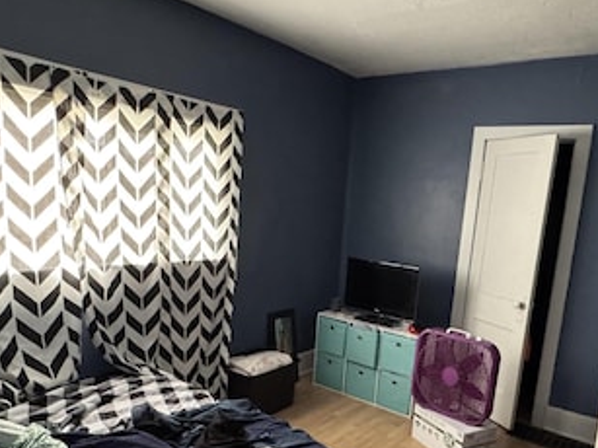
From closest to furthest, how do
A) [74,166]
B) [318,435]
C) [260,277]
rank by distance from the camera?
[74,166], [318,435], [260,277]

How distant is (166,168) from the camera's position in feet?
9.16

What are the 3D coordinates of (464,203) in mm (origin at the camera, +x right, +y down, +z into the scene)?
(1220, -120, 3460)

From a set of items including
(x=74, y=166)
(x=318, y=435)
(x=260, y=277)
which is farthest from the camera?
(x=260, y=277)

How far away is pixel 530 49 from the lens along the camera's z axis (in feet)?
9.90

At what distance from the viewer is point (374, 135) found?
3.99 meters

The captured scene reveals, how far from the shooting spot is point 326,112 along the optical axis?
152 inches

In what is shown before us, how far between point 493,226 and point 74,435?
2755 mm

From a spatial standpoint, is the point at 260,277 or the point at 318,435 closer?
the point at 318,435

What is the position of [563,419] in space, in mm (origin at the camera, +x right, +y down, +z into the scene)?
(1774, 1315, 2934)

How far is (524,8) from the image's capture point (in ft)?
8.07

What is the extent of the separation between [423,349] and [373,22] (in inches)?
77.5

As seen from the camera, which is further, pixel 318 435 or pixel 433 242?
pixel 433 242

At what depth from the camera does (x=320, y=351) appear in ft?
12.0

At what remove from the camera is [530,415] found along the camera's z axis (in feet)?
10.2

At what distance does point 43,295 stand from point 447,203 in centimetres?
268

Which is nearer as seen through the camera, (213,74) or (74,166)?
(74,166)

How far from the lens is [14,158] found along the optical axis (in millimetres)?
2203

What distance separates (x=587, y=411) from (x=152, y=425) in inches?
106

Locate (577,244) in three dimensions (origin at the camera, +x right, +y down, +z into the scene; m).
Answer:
(1.79, 0.15, 2.95)

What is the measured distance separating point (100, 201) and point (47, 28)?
0.79m

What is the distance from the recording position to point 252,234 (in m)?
3.34

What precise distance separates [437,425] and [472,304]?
39.2 inches
